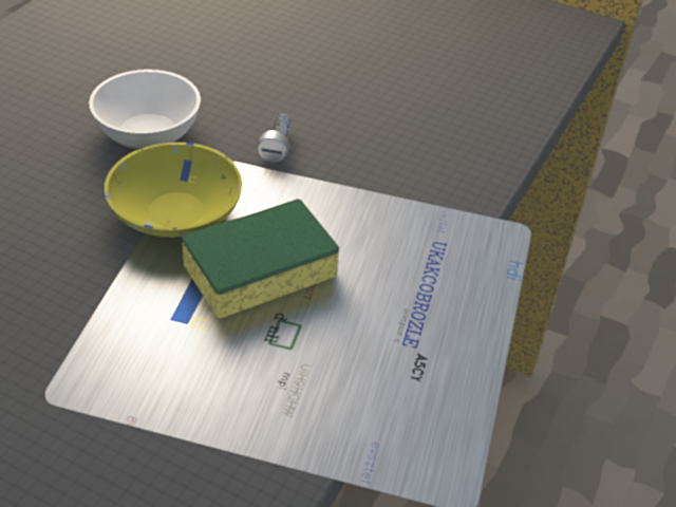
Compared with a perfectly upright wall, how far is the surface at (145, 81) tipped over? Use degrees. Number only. 18
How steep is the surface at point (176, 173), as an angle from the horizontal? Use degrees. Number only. 33
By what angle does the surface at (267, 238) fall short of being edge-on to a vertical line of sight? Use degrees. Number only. 90
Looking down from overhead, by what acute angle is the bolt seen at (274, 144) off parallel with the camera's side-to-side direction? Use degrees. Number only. 79
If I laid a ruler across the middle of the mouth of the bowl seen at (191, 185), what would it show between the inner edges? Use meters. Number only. 0.117
